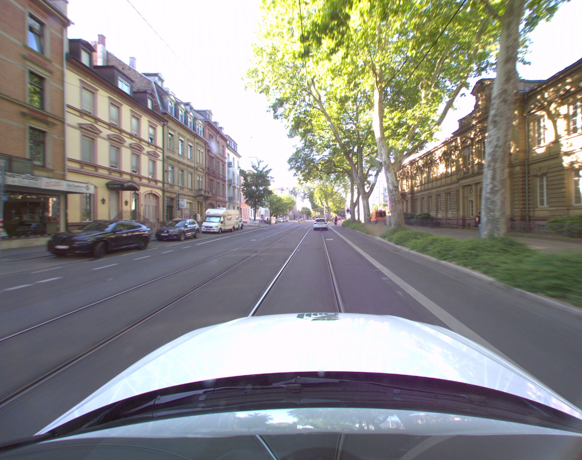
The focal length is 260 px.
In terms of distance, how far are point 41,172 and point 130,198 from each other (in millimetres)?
7573

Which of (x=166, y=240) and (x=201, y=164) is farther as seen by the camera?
(x=201, y=164)

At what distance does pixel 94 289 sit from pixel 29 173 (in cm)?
1318

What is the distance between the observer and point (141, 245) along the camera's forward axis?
52.3 ft

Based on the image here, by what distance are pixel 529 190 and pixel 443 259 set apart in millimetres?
16119

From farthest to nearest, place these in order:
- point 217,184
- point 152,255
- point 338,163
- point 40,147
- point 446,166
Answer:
point 217,184 → point 338,163 → point 446,166 → point 40,147 → point 152,255

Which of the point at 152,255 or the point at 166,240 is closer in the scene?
the point at 152,255

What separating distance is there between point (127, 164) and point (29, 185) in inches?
406

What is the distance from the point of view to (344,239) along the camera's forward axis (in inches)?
667

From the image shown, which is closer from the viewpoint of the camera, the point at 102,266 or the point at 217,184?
the point at 102,266

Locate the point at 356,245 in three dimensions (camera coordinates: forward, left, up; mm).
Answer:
(13397, -3559, -795)

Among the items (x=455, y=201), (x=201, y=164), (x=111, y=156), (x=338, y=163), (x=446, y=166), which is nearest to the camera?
(x=111, y=156)

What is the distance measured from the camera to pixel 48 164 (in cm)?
1724

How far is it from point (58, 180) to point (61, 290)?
1310cm

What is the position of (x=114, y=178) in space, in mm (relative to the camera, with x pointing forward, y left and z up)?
(22264, 14317, 4261)

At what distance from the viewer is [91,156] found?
2044 cm

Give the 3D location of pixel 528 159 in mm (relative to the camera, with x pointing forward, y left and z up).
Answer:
(17127, -17605, 5114)

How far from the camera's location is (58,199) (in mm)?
17874

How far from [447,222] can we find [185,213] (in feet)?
108

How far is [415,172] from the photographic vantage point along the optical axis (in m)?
39.1

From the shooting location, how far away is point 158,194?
28.4 meters

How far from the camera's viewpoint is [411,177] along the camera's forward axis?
39.3 metres

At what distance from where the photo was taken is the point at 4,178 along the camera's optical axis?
13299 millimetres
